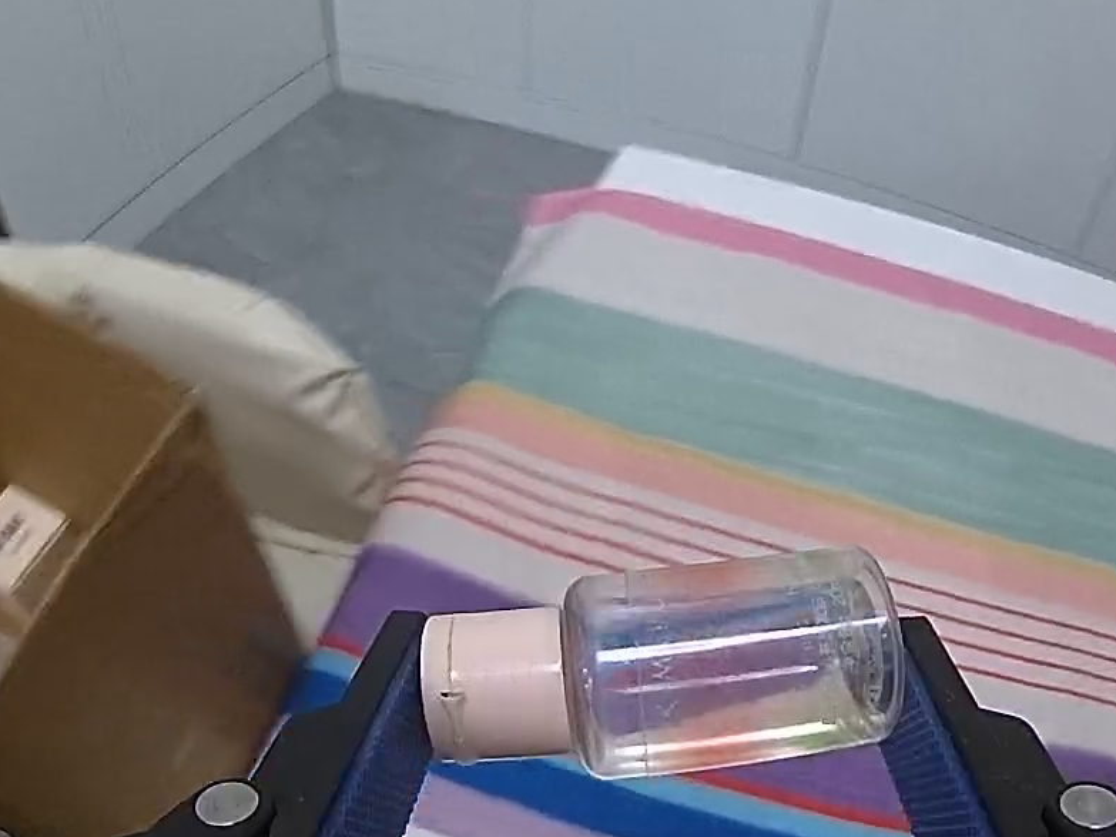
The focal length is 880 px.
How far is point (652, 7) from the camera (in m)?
1.217
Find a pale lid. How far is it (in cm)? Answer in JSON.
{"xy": [488, 666], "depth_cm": 10.6}
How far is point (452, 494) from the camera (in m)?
0.401
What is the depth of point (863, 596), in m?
0.108
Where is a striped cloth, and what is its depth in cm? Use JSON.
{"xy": [1113, 525], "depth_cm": 42.2}
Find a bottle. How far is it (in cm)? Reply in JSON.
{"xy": [781, 653], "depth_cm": 10.4}
